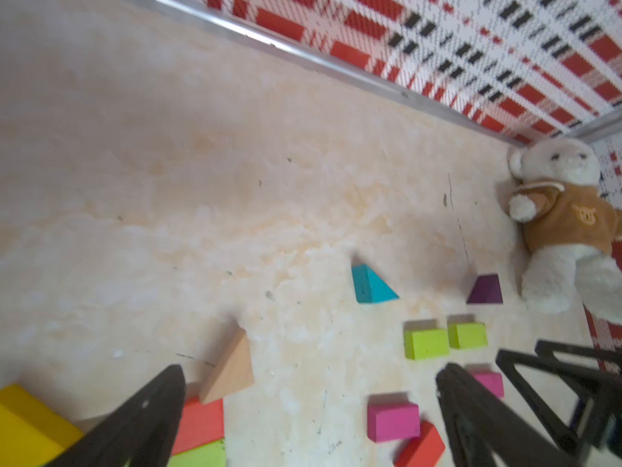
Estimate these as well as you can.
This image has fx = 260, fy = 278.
Q1. Which way would a fan aimed from the blue wooden block at (373, 290) at the red wooden block at (202, 420) push the air, right or left as seen by the camera?
A1. left

Q2. If the magenta block at (393, 422) switched sides relative to the gripper, would it end up on the camera's left?
A2. yes

Q3. If a scanner bar swept this photo starting at its right side, which would it pass over later, the red wooden block at (202, 420) or the magenta block at (393, 422)?
A3. the red wooden block

